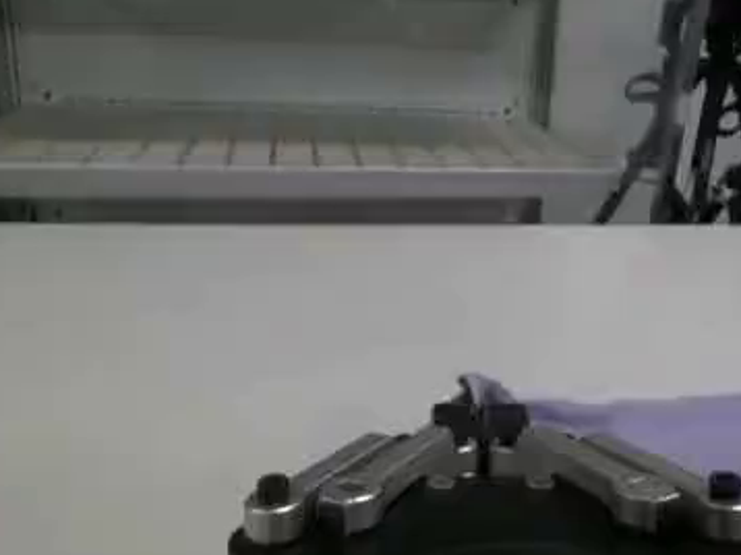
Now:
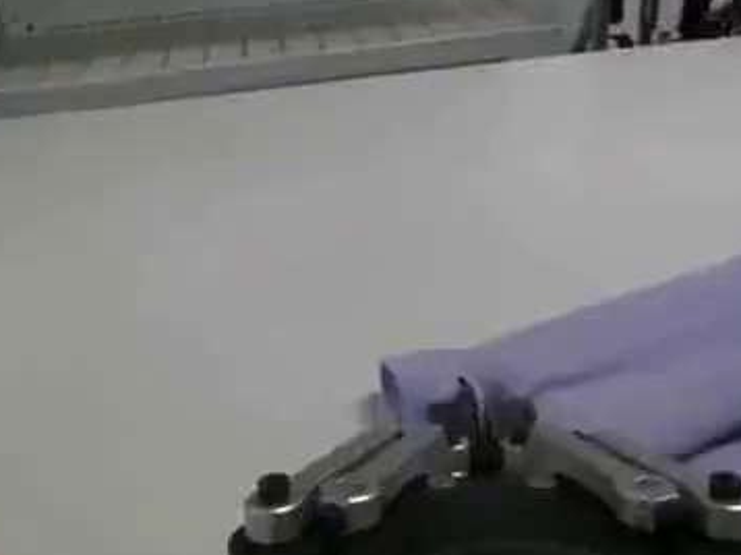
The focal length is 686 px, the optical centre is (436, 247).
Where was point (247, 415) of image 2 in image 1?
out of view
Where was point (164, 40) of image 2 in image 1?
[188, 129]
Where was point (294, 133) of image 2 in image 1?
[338, 296]
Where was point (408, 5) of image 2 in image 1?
[450, 124]
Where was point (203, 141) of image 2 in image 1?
[222, 292]
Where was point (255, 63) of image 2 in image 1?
[282, 171]
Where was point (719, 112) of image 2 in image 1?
out of view
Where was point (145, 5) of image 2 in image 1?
[175, 89]
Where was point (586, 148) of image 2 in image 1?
[718, 375]
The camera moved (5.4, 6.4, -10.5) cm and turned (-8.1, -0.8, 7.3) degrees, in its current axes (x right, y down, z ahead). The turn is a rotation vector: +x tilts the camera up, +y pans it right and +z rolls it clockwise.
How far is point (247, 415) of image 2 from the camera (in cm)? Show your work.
Same point in image 1: out of view, so can't triangulate
Depth ≈ 25.1 cm
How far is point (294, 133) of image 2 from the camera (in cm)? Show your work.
Same point in image 1: (338, 296)
Lens distortion: small
With the camera's turn undone = (338, 296) rotated by (8.1, 0.8, -7.3) degrees = (349, 211)
Disparity in y = 211 − 133 = 78 px
Pixels from centre = 211 − 247 = -36 px
Depth = (focal length × move down − pixels from centre × move ahead) / disparity = (686 × 6.4 − (-36) × (-10.5)) / 78 = (4390.4 − 378) / 78 = 4012.4 / 78 = 51.4 cm
